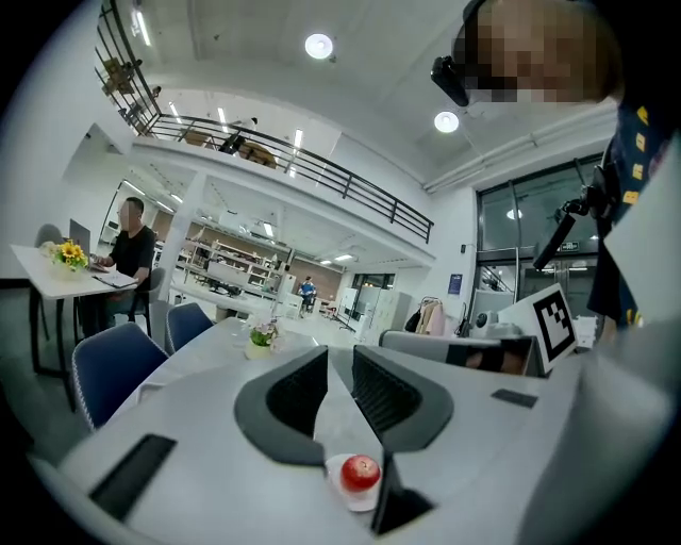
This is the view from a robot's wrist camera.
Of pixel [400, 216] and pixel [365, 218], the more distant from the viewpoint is pixel [400, 216].
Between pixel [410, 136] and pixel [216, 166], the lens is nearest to pixel [216, 166].
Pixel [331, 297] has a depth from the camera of 4.60 m.
